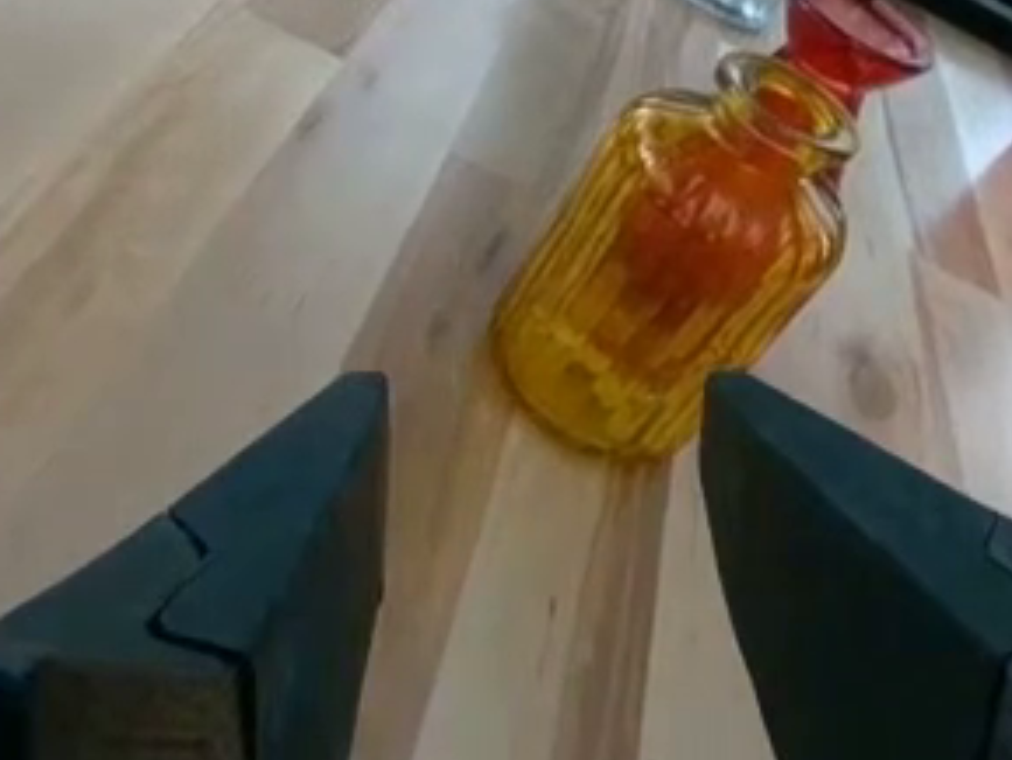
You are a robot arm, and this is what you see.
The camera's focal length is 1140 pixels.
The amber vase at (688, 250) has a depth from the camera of 24.9cm.
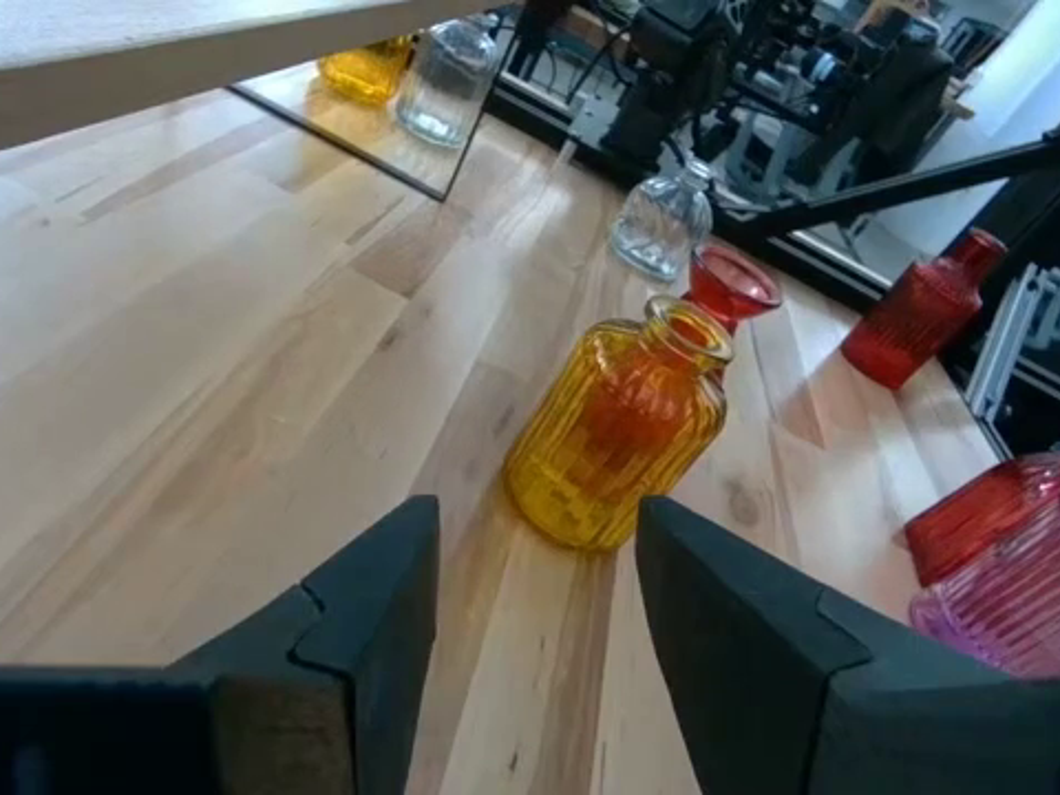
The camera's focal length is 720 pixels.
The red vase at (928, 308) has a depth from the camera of 53.9cm.
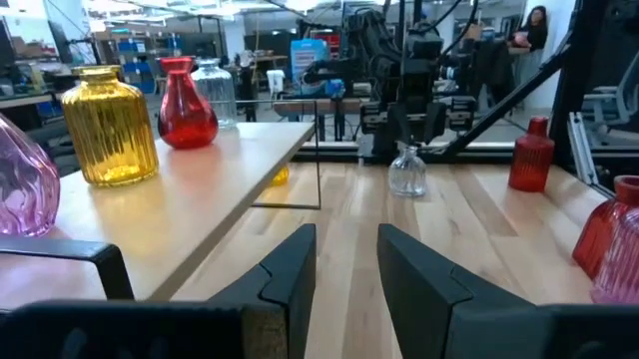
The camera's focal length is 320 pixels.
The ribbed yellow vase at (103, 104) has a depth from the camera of 24.7cm.
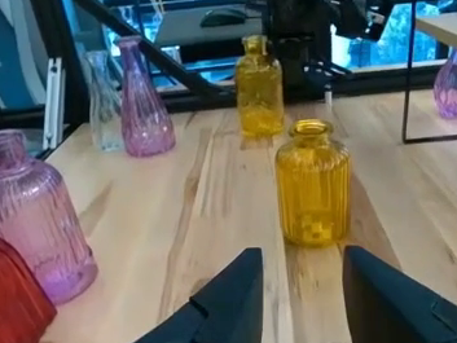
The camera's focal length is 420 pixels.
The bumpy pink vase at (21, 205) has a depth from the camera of 28.6cm.
